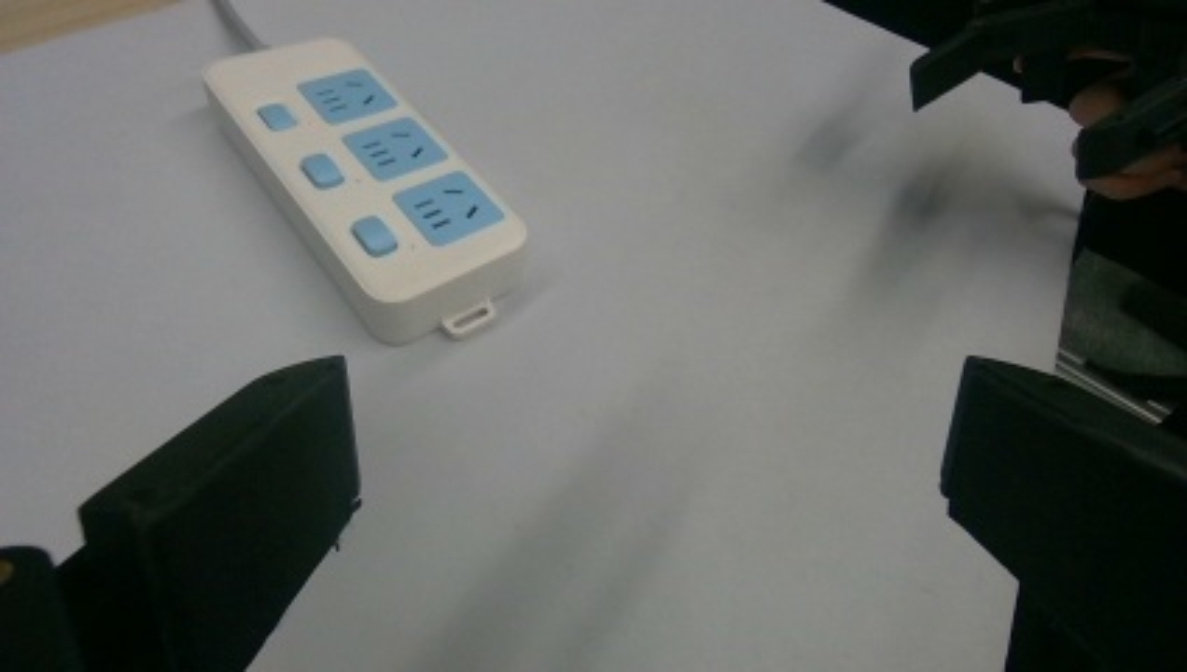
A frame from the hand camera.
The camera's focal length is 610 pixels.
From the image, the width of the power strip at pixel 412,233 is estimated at 2.9 inches.
